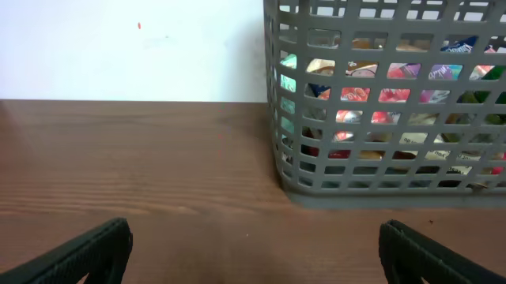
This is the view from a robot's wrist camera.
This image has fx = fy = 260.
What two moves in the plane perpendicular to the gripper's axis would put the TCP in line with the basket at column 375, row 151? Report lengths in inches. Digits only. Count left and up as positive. -5.1, -2.2
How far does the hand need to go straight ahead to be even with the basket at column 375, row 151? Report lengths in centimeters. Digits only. 17.0
